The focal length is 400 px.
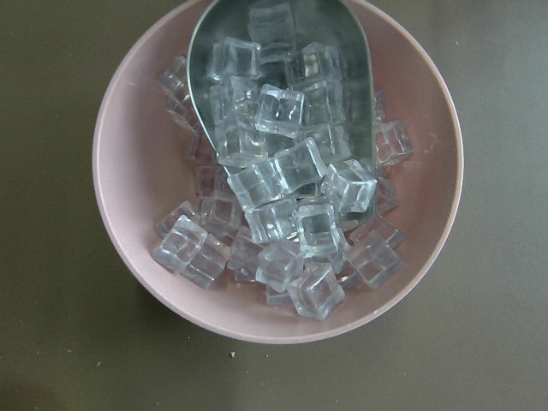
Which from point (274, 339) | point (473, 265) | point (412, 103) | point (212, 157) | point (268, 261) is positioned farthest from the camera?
point (473, 265)

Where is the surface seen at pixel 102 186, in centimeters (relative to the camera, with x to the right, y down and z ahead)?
(-9.2, -1.0, 21.0)

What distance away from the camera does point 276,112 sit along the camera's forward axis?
0.218 m

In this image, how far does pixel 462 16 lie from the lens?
0.330m

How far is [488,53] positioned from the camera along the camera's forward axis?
0.327m

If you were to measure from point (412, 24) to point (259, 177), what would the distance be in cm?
21.2

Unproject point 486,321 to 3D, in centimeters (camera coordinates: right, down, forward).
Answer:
(16.2, 9.0, 30.2)

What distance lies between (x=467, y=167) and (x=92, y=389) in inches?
13.06

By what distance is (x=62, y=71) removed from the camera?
0.315 metres

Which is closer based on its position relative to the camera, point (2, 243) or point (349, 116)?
point (349, 116)

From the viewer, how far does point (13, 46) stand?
0.316 metres

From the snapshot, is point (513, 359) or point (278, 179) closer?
point (278, 179)

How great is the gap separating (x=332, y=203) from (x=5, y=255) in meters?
0.251

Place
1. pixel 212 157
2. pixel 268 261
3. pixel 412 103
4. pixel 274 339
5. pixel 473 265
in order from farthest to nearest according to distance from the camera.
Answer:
1. pixel 473 265
2. pixel 212 157
3. pixel 412 103
4. pixel 268 261
5. pixel 274 339

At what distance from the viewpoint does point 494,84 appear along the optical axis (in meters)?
0.323

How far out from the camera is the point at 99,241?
30.2 centimetres

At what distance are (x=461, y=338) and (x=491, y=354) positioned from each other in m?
0.025

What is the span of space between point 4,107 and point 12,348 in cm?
18.5

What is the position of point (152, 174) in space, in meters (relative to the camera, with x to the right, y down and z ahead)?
(-0.081, -0.020, 0.262)

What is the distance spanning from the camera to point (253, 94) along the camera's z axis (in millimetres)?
226

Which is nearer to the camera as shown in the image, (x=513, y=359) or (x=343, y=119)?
(x=343, y=119)

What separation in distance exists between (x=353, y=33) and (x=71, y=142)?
227mm

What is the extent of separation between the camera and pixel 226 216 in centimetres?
24.4
